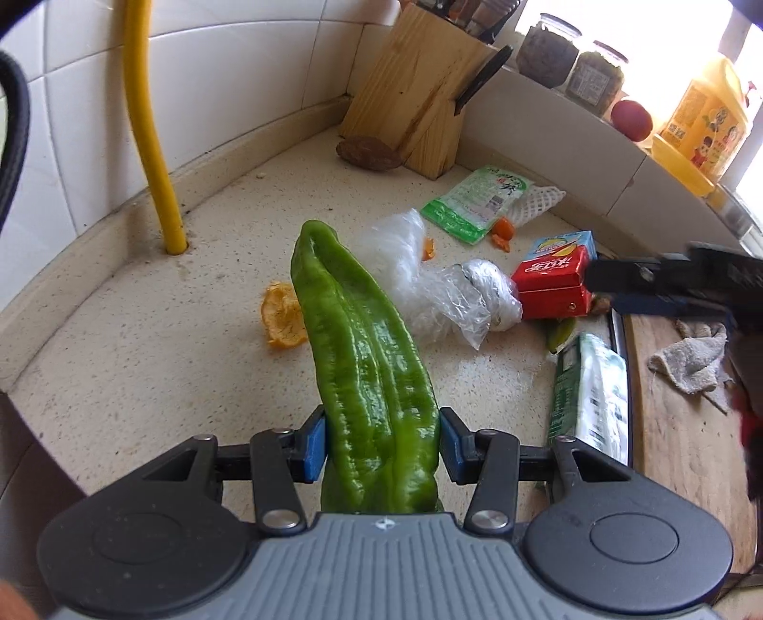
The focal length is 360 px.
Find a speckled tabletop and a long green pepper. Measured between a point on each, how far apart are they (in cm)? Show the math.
Speckled tabletop: at (143, 363), depth ≈ 19.0 cm
Long green pepper: at (367, 372), depth ≈ 13.3 cm
Offset in the image plane ≈ 14.8 cm
Depth offset = 19.0 − 13.3 = 5.7 cm
Total distance = √(offset in the image plane² + depth offset²) = √(14.8² + 5.7²) = 15.9 cm
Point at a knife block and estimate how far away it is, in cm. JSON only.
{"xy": [410, 91], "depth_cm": 35.8}
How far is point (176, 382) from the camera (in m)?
0.191
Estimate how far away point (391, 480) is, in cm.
11.0
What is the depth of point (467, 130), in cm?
45.5
